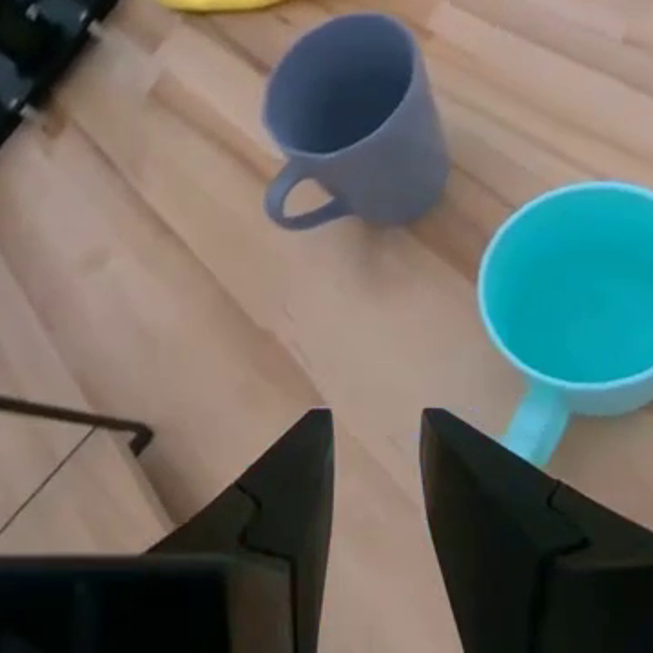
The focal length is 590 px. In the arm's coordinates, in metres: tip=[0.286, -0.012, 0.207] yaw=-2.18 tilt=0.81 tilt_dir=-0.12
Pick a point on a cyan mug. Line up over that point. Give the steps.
Cyan mug: pixel (597, 271)
Spot straight below the gripper: (547, 497)
Error right in the image ≈ 0.039 m
Error up in the image ≈ 0.107 m
Image right, in the arm's axes = (cos(yaw), sin(yaw)) = (cos(-2.18), sin(-2.18)) = (-0.572, -0.820)
Image up, in the arm's axes = (-sin(yaw), cos(yaw)) = (0.820, -0.572)
Move = error right * image right + error up * image up = 0.039 * (-0.572, -0.820) + 0.107 * (0.820, -0.572) = (0.065, -0.093) m
Target = tip + move = (0.286, -0.012) + (0.065, -0.093) = (0.351, -0.105) m
Distance to move = sqrt(0.065^2 + (-0.093)^2) = 0.113 m
Lined up before the move (within 0.02 m)? 0.113 >= 0.02, so no
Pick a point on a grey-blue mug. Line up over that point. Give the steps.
Grey-blue mug: pixel (352, 116)
Spot straight below the gripper: (547, 497)
Error right in the image ≈ -0.088 m
Error up in the image ≈ 0.234 m
Image right, in the arm's axes = (cos(yaw), sin(yaw)) = (cos(-2.18), sin(-2.18)) = (-0.572, -0.820)
Image up, in the arm's axes = (-sin(yaw), cos(yaw)) = (0.820, -0.572)
Move = error right * image right + error up * image up = -0.088 * (-0.572, -0.820) + 0.234 * (0.820, -0.572) = (0.242, -0.062) m
Target = tip + move = (0.286, -0.012) + (0.242, -0.062) = (0.528, -0.074) m
Distance to move = sqrt(0.242^2 + (-0.062)^2) = 0.250 m
Lined up before the move (within 0.02 m)? 0.250 >= 0.02, so no
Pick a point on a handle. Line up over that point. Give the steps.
Handle: pixel (291, 175)
Spot straight below the gripper: (547, 497)
Error right in the image ≈ -0.104 m
Error up in the image ≈ 0.166 m
Image right, in the arm's axes = (cos(yaw), sin(yaw)) = (cos(-2.18), sin(-2.18)) = (-0.572, -0.820)
Image up, in the arm's axes = (-sin(yaw), cos(yaw)) = (0.820, -0.572)
Move = error right * image right + error up * image up = -0.104 * (-0.572, -0.820) + 0.166 * (0.820, -0.572) = (0.196, -0.010) m
Target = tip + move = (0.286, -0.012) + (0.196, -0.010) = (0.482, -0.022) m
Distance to move = sqrt(0.196^2 + (-0.010)^2) = 0.196 m
Lined up before the move (within 0.02 m)? 0.196 >= 0.02, so no
